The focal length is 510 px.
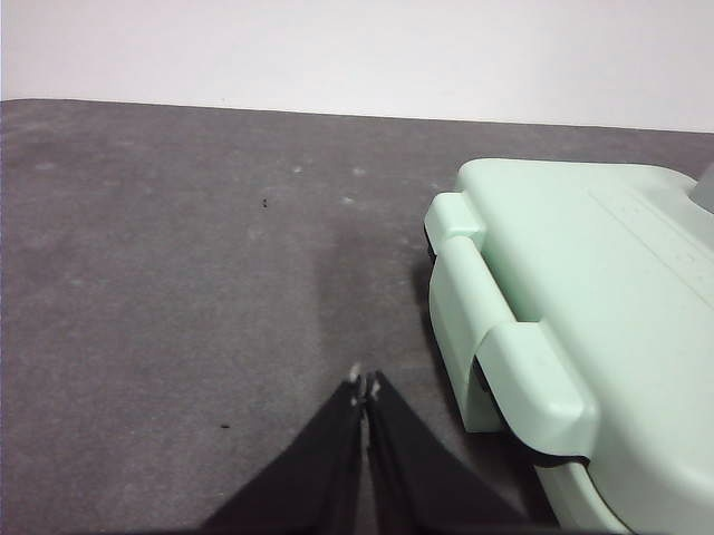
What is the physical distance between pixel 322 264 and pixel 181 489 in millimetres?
191

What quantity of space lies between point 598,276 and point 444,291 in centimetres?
7.5

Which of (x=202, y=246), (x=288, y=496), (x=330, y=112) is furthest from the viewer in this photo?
(x=330, y=112)

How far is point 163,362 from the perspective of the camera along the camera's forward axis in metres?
0.281

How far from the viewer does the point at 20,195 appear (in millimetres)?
424

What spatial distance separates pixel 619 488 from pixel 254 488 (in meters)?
0.136

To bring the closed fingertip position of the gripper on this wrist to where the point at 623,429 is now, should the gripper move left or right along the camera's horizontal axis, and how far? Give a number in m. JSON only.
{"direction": "right", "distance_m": 0.081}

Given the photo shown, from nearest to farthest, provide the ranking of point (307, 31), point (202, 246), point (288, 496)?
point (288, 496), point (202, 246), point (307, 31)

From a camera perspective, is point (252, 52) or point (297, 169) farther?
point (252, 52)

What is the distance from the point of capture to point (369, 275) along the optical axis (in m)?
0.370

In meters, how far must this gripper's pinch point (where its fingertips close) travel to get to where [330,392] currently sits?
0.156

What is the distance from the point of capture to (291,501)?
0.072m

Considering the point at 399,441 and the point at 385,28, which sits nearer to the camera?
the point at 399,441

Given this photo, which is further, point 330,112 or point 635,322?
point 330,112

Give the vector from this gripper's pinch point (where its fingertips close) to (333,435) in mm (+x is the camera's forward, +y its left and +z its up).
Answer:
(-34, 7, 0)

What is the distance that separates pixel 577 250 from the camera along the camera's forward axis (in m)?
0.246

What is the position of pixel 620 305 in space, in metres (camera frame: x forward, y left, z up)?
(0.210, -0.105, -0.016)

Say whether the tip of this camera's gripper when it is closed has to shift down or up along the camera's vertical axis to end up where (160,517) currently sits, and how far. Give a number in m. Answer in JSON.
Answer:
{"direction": "down", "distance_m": 0.073}

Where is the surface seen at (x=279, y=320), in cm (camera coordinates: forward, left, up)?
(31.9, 5.4, -3.3)

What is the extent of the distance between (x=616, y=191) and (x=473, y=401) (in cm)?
16.7

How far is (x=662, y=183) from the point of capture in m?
0.328

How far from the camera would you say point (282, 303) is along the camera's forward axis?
0.334m

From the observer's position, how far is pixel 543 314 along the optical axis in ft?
0.696

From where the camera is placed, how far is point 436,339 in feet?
1.039

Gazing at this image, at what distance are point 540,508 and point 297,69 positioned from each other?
58.4 cm

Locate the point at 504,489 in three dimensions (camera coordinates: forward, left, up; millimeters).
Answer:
(233, -64, -102)

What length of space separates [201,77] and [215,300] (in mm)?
425
